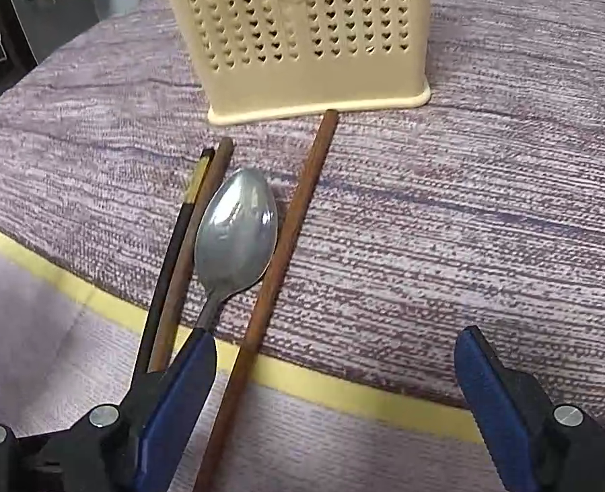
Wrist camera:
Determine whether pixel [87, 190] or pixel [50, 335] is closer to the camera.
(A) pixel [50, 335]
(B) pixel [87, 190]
A
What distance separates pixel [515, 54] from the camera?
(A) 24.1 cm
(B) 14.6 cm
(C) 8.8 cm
A
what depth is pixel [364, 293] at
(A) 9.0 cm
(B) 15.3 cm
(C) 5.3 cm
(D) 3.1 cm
B
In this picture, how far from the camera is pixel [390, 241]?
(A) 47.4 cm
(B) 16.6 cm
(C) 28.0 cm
B
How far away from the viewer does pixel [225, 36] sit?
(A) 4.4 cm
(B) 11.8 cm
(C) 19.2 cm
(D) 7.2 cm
C
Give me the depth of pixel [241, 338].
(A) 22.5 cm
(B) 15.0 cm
B
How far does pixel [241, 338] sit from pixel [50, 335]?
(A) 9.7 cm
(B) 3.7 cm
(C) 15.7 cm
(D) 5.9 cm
A
